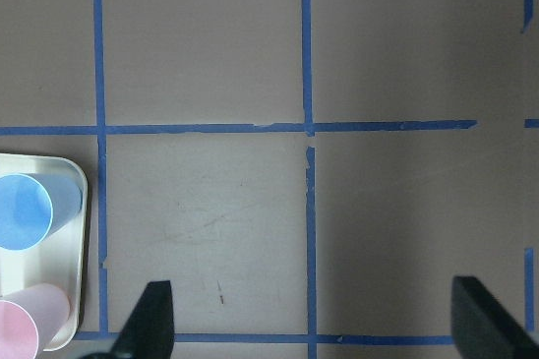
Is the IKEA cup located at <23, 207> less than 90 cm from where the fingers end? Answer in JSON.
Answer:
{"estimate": true}
